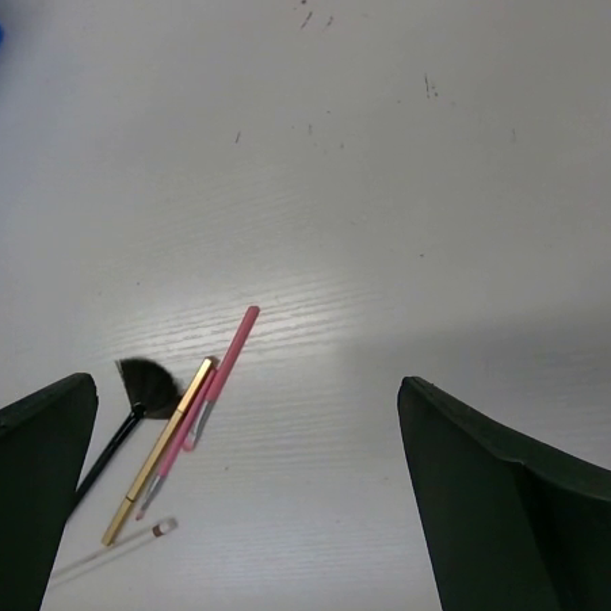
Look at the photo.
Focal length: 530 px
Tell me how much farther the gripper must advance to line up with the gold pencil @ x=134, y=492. Estimated 59 mm.
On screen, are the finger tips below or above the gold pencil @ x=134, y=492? The finger tips appear above the gold pencil @ x=134, y=492 in the picture.
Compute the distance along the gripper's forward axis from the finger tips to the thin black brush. That'd be 110 mm.
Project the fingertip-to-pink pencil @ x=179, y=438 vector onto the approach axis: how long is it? The pink pencil @ x=179, y=438 is 83 mm ahead.
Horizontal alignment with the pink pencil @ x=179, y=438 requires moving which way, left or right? Hmm, left.
